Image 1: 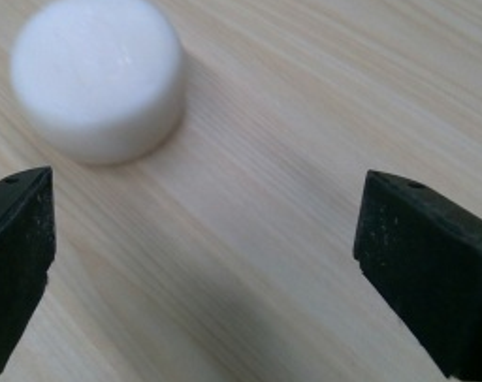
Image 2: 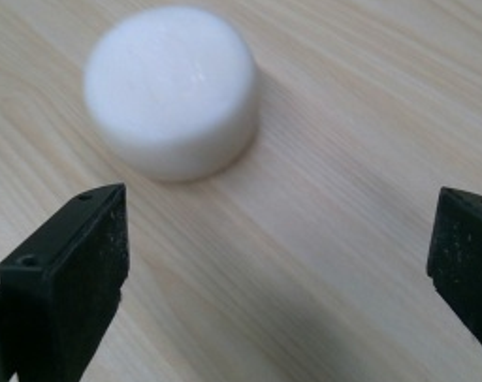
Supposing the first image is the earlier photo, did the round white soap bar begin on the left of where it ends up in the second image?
Yes

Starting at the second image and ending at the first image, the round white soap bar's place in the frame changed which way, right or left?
Left

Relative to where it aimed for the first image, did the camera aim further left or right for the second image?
Left

